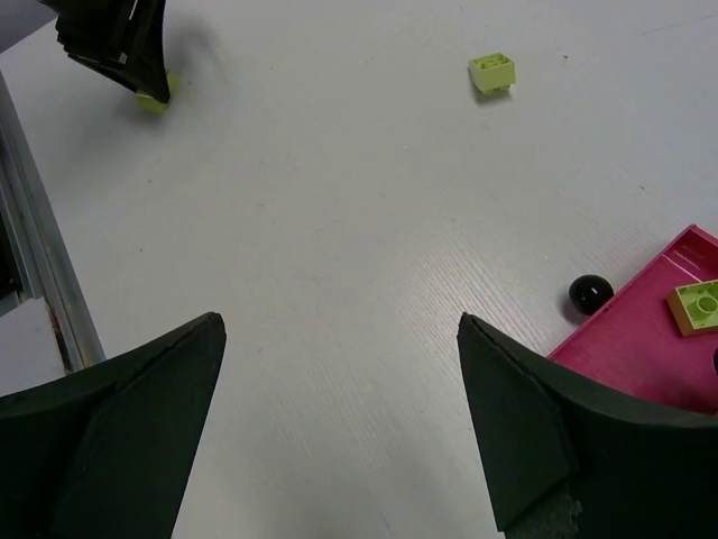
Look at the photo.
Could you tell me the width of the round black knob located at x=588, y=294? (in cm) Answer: 2.8 centimetres
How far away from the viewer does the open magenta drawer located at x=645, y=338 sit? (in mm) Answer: 323 millimetres
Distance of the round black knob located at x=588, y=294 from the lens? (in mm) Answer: 319 millimetres
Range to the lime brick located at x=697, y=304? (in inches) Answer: 11.8 inches
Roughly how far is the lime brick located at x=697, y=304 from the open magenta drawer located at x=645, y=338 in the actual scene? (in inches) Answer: 1.6 inches
